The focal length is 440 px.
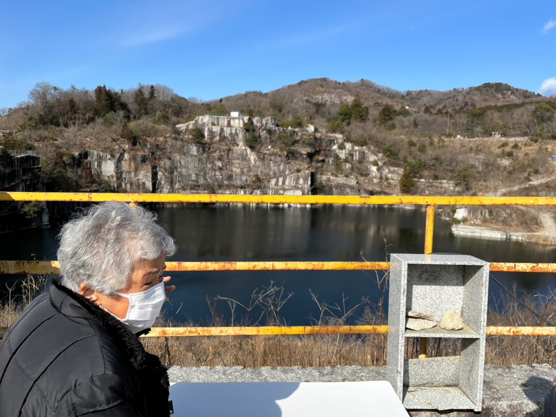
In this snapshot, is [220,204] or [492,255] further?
[220,204]

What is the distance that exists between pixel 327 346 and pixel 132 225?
1.96m

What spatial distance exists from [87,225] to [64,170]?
59.2m

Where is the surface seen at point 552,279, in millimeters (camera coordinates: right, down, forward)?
(11763, 3047, 18649)

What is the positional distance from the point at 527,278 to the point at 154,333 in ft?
66.3

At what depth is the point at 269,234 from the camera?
3284 centimetres

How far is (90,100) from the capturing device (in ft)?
254

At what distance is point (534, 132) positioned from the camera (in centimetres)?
7397

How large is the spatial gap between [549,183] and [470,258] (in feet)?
181

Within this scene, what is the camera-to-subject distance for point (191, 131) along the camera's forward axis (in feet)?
227

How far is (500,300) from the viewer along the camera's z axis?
13.6 metres

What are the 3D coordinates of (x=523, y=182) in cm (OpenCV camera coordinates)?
(2894, -308, 5127)

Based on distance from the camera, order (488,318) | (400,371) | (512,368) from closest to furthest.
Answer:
(400,371), (512,368), (488,318)

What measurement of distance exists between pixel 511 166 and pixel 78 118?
66984 millimetres

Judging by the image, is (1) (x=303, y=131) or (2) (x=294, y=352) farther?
(1) (x=303, y=131)

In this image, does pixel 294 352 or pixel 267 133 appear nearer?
pixel 294 352

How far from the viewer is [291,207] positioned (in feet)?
168

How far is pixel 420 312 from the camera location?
2.15 meters

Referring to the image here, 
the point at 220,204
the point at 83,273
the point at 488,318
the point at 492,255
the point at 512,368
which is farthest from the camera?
the point at 220,204

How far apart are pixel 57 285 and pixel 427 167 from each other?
6878 centimetres

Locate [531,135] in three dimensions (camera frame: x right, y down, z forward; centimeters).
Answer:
(4276, -1231, 7359)

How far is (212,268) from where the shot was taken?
226 centimetres

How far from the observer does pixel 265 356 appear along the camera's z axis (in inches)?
102
